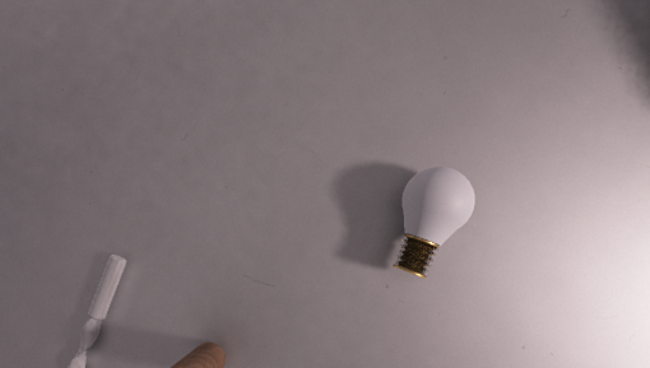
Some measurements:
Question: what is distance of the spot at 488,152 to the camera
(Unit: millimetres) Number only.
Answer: 245

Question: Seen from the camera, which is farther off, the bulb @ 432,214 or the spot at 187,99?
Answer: spot at 187,99

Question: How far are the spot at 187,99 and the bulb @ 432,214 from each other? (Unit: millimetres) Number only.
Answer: 144

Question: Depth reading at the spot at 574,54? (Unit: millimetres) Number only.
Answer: 251

